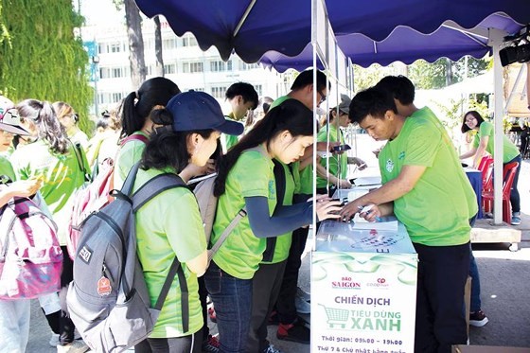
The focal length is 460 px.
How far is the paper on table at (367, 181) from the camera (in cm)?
397.4
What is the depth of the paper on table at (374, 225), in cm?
209.4
